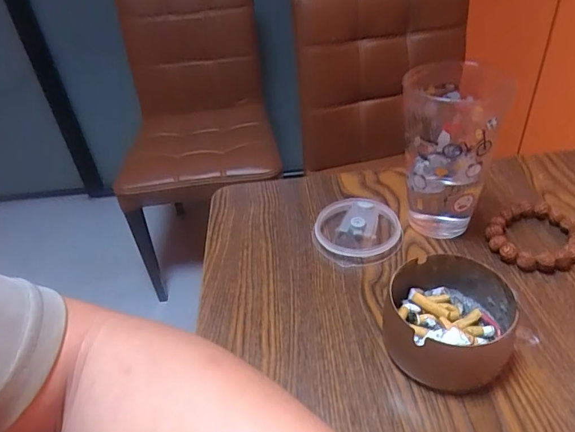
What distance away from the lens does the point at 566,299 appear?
35.2cm

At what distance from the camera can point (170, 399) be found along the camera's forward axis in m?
0.23

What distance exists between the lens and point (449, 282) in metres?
0.35

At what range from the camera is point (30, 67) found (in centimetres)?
164.6

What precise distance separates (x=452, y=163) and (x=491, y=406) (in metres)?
0.19

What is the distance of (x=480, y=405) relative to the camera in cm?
28.7

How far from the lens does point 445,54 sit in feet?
3.56

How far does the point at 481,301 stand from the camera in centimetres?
33.8

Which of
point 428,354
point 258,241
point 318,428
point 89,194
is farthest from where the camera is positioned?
point 89,194

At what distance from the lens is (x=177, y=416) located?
223 mm

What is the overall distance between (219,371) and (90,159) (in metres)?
1.80

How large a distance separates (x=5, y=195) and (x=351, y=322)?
2.29 m

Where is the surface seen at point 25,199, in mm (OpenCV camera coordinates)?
(-1234, -78, 2105)

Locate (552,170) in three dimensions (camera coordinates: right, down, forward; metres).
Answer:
(0.297, -0.051, 0.488)

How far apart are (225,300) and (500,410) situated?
0.721 feet

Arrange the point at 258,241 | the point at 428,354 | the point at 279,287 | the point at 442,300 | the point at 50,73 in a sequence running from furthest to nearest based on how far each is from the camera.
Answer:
the point at 50,73 > the point at 258,241 > the point at 279,287 > the point at 442,300 > the point at 428,354

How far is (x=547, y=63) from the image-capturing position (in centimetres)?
98.6

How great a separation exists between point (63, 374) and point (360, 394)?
0.18 meters

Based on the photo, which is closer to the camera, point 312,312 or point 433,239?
point 312,312

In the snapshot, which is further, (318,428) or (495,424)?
(495,424)

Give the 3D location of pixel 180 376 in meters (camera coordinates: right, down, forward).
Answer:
(-0.058, 0.086, 0.239)

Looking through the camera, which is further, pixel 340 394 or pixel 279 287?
pixel 279 287

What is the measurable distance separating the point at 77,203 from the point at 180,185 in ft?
3.41
